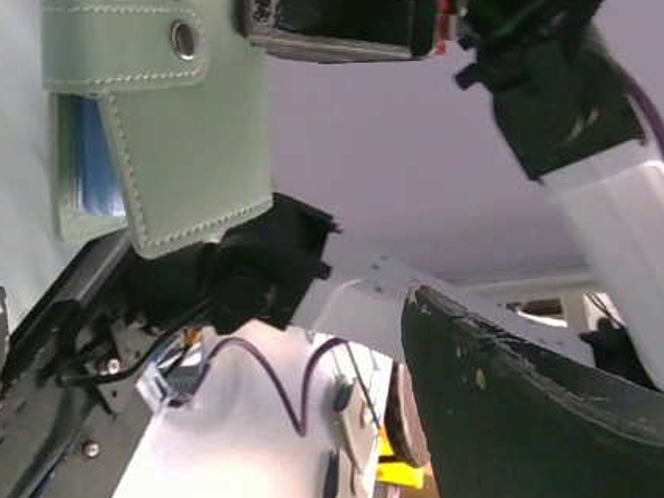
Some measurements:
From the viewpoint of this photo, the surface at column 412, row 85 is 70.2 cm away.
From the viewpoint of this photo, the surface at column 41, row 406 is 39.5 cm away.
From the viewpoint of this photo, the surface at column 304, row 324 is 45.3 cm away.
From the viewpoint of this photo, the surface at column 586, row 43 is 33.3 cm away.
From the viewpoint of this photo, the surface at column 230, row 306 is 44.4 cm away.
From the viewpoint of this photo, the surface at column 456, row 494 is 12.5 cm away.
